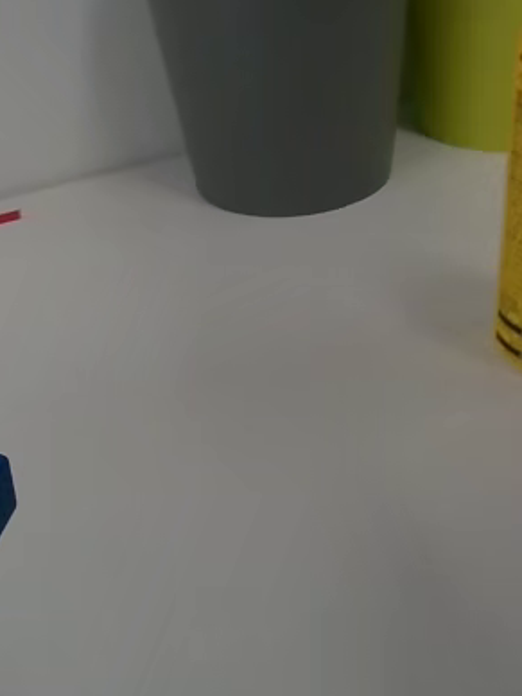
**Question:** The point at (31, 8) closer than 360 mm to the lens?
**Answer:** No

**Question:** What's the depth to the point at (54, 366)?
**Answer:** About 387 mm

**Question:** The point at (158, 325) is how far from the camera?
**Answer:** About 408 mm

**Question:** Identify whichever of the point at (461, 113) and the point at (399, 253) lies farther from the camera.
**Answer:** The point at (461, 113)

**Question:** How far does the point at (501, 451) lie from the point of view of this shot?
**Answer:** About 297 mm

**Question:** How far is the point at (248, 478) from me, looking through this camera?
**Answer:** About 303 mm

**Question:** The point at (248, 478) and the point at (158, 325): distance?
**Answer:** About 136 mm

